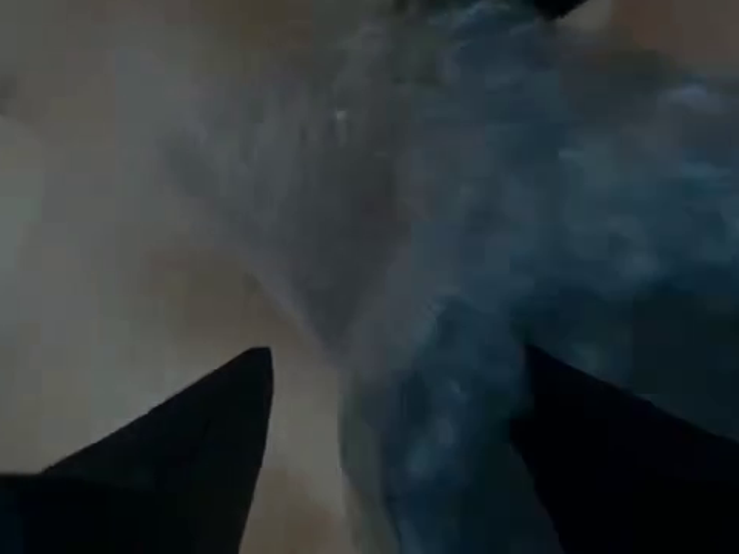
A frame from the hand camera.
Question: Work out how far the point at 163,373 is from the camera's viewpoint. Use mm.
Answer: 132 millimetres, roughly.

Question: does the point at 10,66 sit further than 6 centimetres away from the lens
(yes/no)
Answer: yes

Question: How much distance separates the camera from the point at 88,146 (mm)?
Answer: About 120 millimetres from the camera.

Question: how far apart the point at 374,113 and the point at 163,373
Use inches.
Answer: About 3.6 inches, straight-line.

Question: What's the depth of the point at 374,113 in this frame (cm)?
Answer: Its depth is about 13.7 centimetres.

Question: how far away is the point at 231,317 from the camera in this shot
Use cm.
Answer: Estimated at 13.4 centimetres.

